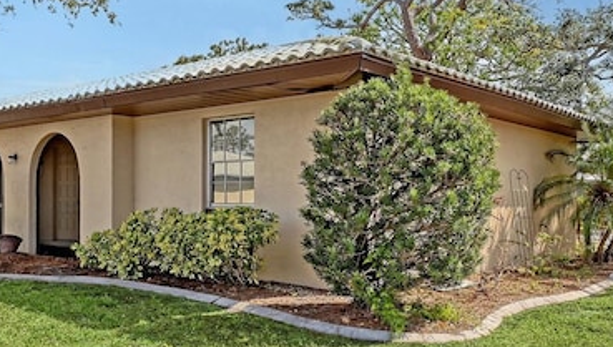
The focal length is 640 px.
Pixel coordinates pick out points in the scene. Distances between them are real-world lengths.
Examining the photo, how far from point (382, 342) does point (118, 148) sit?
6244mm

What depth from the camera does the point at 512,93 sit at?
9.66 metres

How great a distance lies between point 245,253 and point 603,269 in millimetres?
6830

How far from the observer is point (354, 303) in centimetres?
734

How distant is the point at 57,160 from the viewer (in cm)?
1333

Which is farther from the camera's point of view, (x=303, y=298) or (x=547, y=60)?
(x=547, y=60)

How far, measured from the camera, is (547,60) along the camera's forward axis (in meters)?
18.2

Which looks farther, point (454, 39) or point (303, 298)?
point (454, 39)

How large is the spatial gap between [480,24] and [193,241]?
676 inches

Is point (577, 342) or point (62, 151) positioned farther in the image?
point (62, 151)

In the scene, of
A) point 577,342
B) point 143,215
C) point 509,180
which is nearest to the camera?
point 577,342

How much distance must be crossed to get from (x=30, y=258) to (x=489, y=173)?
8.39m

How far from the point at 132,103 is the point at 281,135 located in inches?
89.8

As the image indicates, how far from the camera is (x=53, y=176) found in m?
13.4

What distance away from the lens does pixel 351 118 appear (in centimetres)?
692

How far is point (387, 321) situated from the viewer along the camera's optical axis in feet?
21.2

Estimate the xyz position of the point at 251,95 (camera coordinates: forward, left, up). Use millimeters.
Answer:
(8880, 767, 1088)

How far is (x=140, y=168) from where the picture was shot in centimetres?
1080

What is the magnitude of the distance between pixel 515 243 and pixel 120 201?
6.90 m

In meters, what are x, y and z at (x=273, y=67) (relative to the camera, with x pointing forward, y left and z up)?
(7.31, 0.38, 1.22)

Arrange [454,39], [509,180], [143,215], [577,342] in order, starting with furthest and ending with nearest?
[454,39]
[509,180]
[143,215]
[577,342]

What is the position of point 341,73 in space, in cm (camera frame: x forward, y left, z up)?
(711, -38, 110)

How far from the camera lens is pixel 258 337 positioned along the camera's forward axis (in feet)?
20.3
